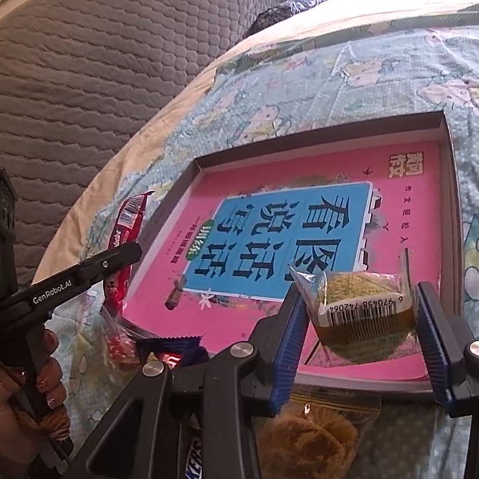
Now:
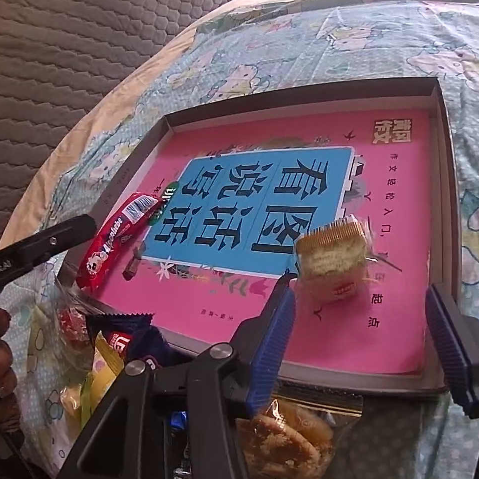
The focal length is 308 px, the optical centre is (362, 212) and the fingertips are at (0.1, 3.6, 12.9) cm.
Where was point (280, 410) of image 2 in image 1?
[311, 411]
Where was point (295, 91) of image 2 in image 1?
[316, 132]
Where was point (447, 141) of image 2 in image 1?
[453, 171]
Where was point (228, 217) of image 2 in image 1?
[261, 251]
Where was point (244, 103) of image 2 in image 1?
[269, 145]
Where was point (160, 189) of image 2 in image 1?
[196, 227]
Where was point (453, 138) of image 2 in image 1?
[461, 166]
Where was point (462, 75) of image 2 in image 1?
[469, 102]
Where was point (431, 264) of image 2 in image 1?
[442, 284]
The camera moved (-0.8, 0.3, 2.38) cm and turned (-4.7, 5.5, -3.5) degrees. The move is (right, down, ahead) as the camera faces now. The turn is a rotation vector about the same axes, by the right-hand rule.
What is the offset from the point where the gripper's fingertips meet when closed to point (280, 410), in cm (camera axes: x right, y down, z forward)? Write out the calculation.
In image 1: (311, 411)
Lens distortion: significant, but it mostly cancels in the depth
Without the rotation = (311, 411) rotated by (4.7, -5.5, 3.5) degrees = (272, 377)
Disparity in y = 377 − 410 = -33 px
Pixels from centre = 377 − 212 = 165 px
Depth = (focal length × move down − pixels from centre × move ahead) / disparity = (308 × 0.3 − 165 × 2.38) / (-33) = (92.4 − 392.7) / (-33) = -300.3 / (-33) = 9.1 cm
Right of the camera ≈ -3.0 cm
Down from the camera ≈ 7.1 cm
From the fingertips = (right, down, depth) − fingertips = (-3.0, 7.1, 9.1) − (0.1, 3.6, 12.9) = (-3.1, 3.5, -3.8) cm
Would the fingertips close on that exact spot? no
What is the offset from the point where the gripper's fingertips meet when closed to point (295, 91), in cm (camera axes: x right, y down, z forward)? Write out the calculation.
In image 1: (316, 132)
Lens distortion: too large to triangulate
Estimated depth ≈ 25.8 cm
Right of the camera ≈ -6.0 cm
Down from the camera ≈ -10.9 cm
From the fingertips = (right, down, depth) − fingertips = (-6.0, -10.9, 25.8) − (0.1, 3.6, 12.9) = (-6.1, -14.5, 12.9) cm
Would the fingertips close on that exact spot? no
